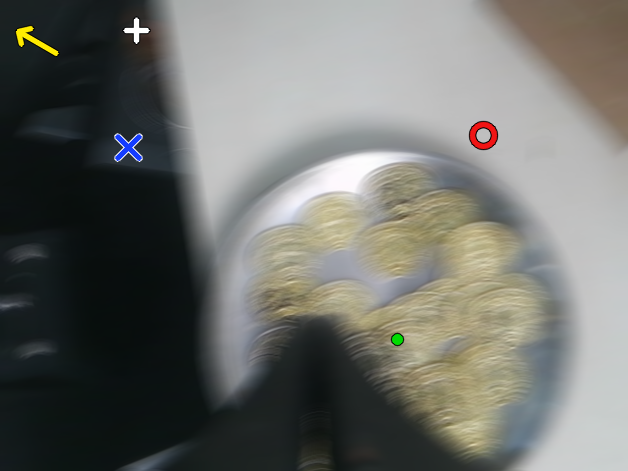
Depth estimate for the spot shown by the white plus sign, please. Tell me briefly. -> Estimated at 33.1 inches.
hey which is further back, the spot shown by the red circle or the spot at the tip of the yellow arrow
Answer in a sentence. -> The spot at the tip of the yellow arrow is the farther one.
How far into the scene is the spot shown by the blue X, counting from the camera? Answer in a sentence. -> The spot shown by the blue X sits about 31.6 inches away.
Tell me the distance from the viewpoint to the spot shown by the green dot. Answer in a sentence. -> That's 11.1 inches.
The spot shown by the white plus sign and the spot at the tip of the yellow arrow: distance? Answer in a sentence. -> The distance is about 20.0 inches.
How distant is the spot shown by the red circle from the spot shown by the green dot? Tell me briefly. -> Around 5.4 inches.
